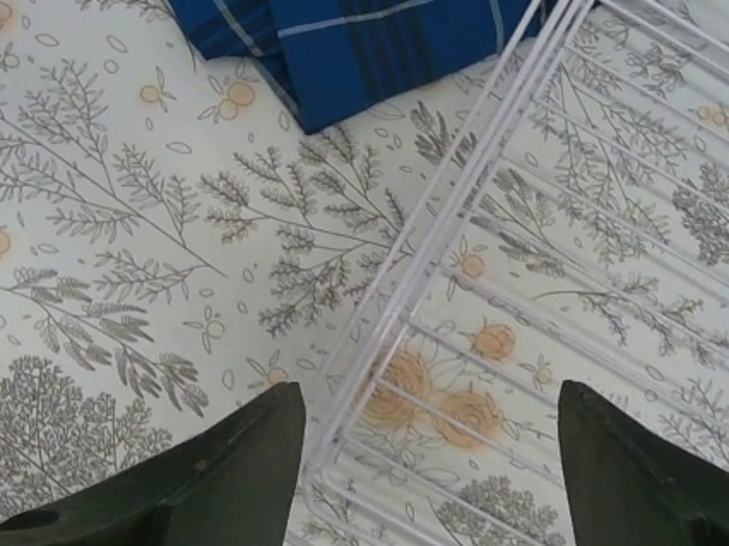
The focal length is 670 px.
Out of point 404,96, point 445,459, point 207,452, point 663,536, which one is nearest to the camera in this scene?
point 663,536

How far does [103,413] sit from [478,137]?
221 millimetres

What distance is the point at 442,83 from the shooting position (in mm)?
337

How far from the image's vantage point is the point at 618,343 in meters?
0.321

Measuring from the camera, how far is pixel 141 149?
33.3 centimetres

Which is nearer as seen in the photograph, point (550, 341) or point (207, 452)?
point (207, 452)

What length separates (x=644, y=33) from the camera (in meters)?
0.340

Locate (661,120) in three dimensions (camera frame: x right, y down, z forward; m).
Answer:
(0.152, -0.078, 0.335)

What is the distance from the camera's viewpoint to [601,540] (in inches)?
4.08

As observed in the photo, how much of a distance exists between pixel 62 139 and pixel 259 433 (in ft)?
0.880

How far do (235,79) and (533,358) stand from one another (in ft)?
0.648

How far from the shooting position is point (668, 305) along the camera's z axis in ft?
1.061

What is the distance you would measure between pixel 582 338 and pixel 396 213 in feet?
0.362

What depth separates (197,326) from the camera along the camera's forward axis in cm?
32.3

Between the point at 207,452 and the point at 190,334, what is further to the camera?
the point at 190,334

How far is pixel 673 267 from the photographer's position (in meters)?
0.326

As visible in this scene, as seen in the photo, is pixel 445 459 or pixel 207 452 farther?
pixel 445 459

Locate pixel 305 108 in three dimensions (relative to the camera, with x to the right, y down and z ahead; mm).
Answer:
(-26, -76, 320)

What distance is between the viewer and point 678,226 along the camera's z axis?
0.328 m

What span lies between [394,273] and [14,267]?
0.176 meters

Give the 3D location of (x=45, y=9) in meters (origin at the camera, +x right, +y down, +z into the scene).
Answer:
(-0.150, -0.125, 0.342)

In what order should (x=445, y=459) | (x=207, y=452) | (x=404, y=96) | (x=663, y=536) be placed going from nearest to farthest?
(x=663, y=536), (x=207, y=452), (x=445, y=459), (x=404, y=96)

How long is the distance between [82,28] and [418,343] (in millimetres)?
219
